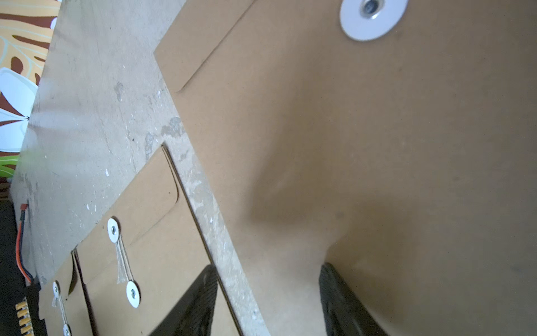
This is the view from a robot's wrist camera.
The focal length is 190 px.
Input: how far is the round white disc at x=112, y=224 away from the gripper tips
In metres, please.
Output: 0.201 m
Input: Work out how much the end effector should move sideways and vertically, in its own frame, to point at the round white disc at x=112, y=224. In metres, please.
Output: left: 0.169 m, down: 0.055 m
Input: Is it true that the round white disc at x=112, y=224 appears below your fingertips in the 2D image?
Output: no
